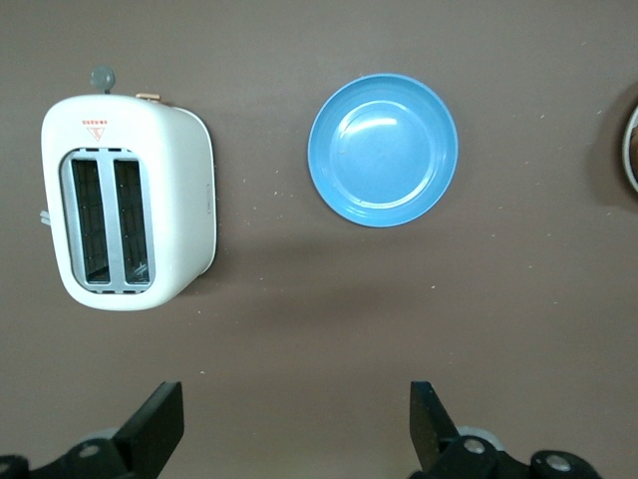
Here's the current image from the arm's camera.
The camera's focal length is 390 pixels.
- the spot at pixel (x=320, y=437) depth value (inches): 25
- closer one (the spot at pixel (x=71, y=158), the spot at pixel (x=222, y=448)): spot at pixel (x=71, y=158)
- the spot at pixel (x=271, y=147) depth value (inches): 21
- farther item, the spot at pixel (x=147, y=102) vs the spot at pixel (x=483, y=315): spot at pixel (x=483, y=315)
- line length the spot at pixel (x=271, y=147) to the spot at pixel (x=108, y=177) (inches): 9
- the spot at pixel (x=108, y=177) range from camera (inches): 15
